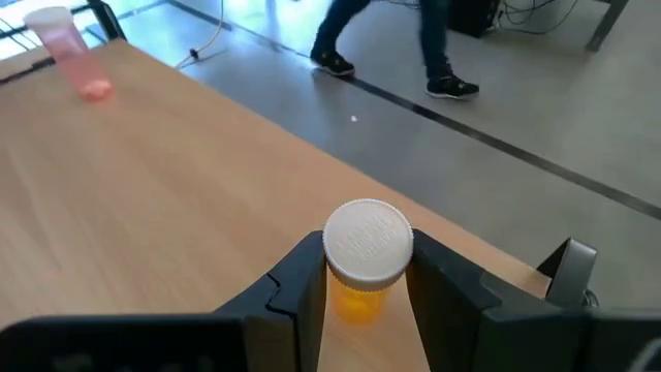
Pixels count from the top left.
For my lab report, what is the width of the white cap?
A. 12 mm
B. 6 mm
C. 25 mm
D. 51 mm
C
Distance of the white cap from the lens?
A. 51 mm
B. 93 mm
B
